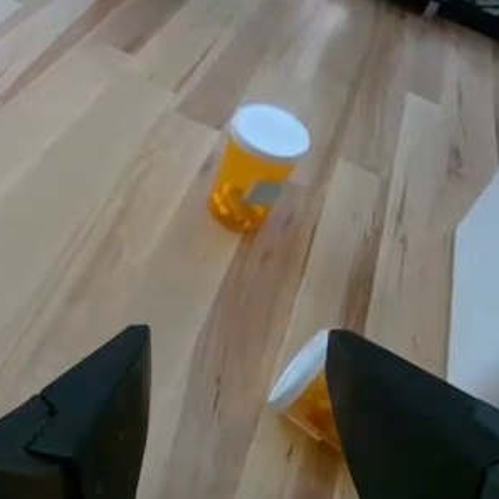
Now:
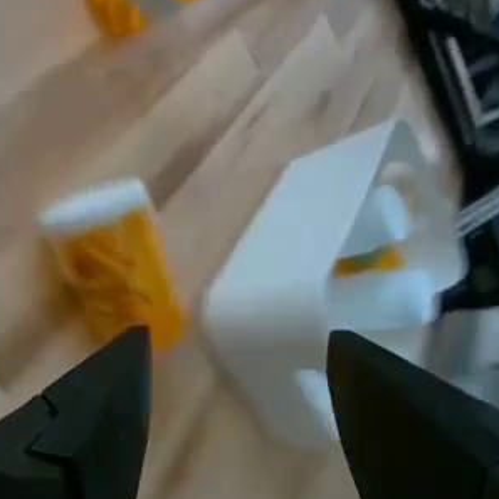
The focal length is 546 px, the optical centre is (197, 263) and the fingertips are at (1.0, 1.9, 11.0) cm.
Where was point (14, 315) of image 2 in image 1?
[289, 486]
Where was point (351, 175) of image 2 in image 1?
out of view
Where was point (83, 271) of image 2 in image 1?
[319, 425]
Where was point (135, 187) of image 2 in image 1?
[324, 335]
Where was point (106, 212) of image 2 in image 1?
[312, 368]
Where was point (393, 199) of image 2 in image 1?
out of view
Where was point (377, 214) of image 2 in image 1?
out of view
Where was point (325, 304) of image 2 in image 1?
out of view
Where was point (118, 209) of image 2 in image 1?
[319, 360]
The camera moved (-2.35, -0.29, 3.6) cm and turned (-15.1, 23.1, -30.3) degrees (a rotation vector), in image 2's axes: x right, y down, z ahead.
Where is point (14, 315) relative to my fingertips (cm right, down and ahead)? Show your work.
In image 1: (289, 486)
Lens distortion: small
Corrected for the turn = (289, 486) rotated by (15.1, -23.1, 30.3) degrees = (-11, 300)
Shift in x = -11 − 14 = -25 px
Pixels from centre = -11 − 197 = -208 px
Depth = (focal length × move right − pixels from centre × move ahead) / shift = (546 × (-2.35) − (-208) × 3.6) / (-25) = (-1283.1 − (-748.8)) / (-25) = -534.3 / (-25) = 21.4 cm
Right of the camera = (x − centre x) × depth / focal length = (14 − 197) × 21.4 / 546 = -7.2 cm
Down from the camera = (y − centre y) × depth / focal length = (315 − 263) × 21.4 / 546 = 2.0 cm
Offset = (right, down, depth) − fingertips = (-7.2, 2.0, 21.4) − (1.0, 1.9, 11.0) = (-8.2, 0.1, 10.4) cm
Would the fingertips close on that exact spot? no
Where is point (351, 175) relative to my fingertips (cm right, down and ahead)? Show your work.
In image 1: out of view, so can't triangulate
Estimated depth ≈ 31.0 cm
Right of the camera = (x − centre x) × depth / focal length = (351 − 197) × 31.0 / 546 = 8.7 cm
Down from the camera = (y − centre y) × depth / focal length = (175 − 263) × 31.0 / 546 = -5.0 cm
Offset = (right, down, depth) − fingertips = (8.7, -5.0, 31.0) − (1.0, 1.9, 11.0) = (7.7, -6.9, 20.0) cm
Would the fingertips close on that exact spot? no
